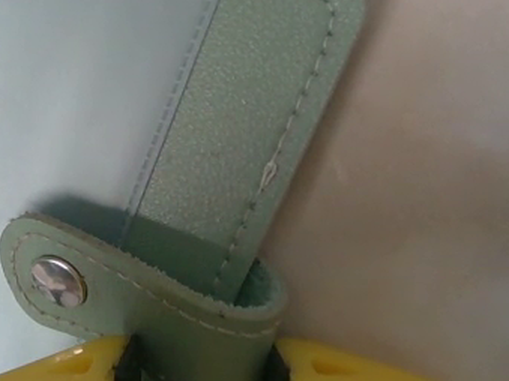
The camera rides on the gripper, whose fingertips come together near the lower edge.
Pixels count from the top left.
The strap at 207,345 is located 1.5 cm from the end effector's fingertips.
